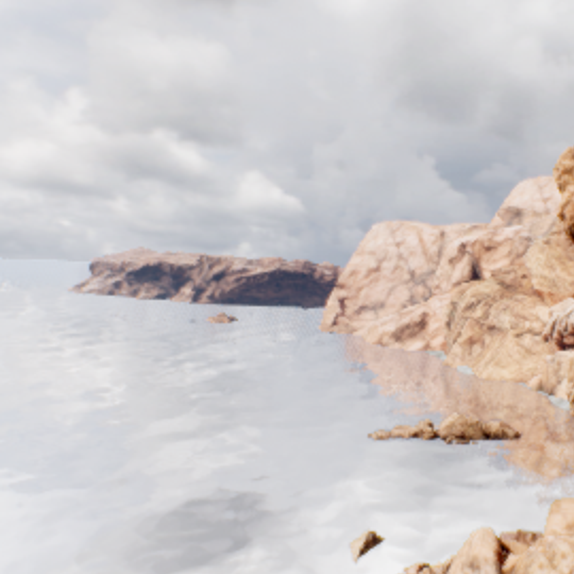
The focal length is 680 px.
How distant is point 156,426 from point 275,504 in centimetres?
2727

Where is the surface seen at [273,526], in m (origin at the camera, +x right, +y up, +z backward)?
(-0.69, -17.86, -51.16)

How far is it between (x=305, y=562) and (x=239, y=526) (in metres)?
7.77

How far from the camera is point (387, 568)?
4367 centimetres

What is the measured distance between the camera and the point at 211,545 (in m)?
48.3

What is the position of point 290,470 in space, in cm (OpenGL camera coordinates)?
(70, -1711, -6351)

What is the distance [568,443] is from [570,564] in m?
45.2

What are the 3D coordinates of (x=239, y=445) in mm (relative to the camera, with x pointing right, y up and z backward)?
(-4349, -16409, -71743)

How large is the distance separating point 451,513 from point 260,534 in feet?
49.7

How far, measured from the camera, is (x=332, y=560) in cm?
4523

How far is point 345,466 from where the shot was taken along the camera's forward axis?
64.4m

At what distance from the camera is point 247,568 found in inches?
1756

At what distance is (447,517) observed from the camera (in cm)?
5166

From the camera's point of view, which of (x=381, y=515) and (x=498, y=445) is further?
(x=498, y=445)

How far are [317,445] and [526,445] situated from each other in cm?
2275

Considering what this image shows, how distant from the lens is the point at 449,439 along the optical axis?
71.5m

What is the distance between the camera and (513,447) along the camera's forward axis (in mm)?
69897

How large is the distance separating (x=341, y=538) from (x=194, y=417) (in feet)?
122

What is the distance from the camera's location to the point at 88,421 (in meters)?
81.2
